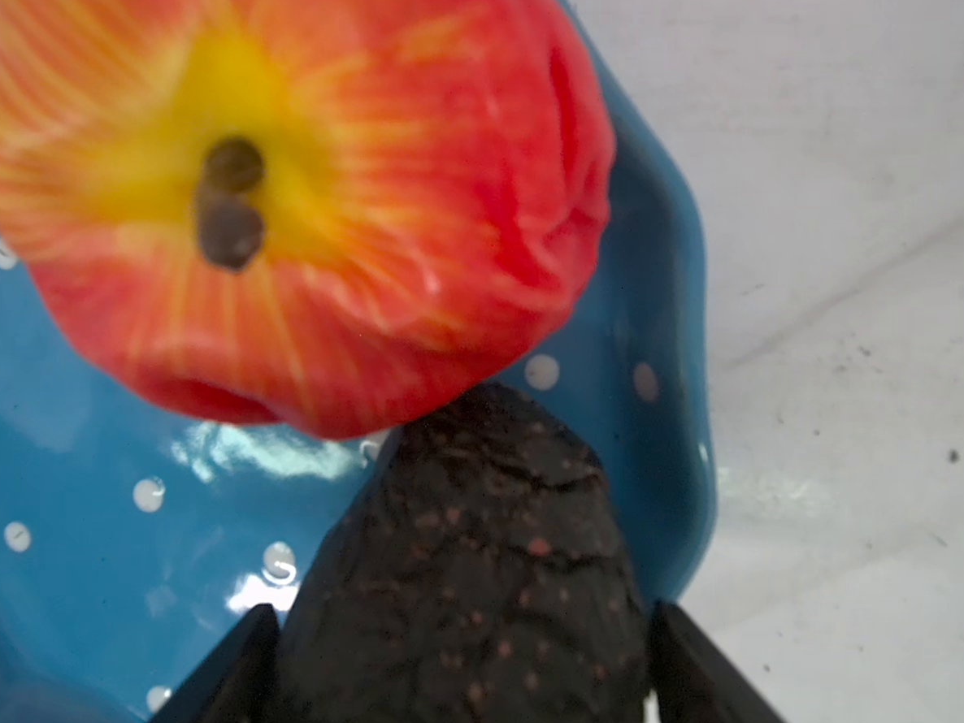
### If a detector's box slid from the blackish avocado onto the apple by mistake, did it slide left or right? Answer in JSON.
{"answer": "left"}

### Suppose I rotate this shot 90° counterclockwise to make it portrait. Will the blackish avocado sit lower or higher in the frame than the apple? Answer in JSON.
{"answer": "higher"}

### Turn the image upside down: which of the blackish avocado or the apple would now appear higher? Answer in JSON.
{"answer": "the blackish avocado"}

### To crop the apple out of the photo while keeping the blackish avocado, which edge should you trim from: top or bottom? Answer in JSON.
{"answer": "top"}

### In a per-half count of items, which half's total, right or left, does the blue polka-dot fruit bowl located at (45, 533) add to? Answer in JSON.
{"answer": "left"}

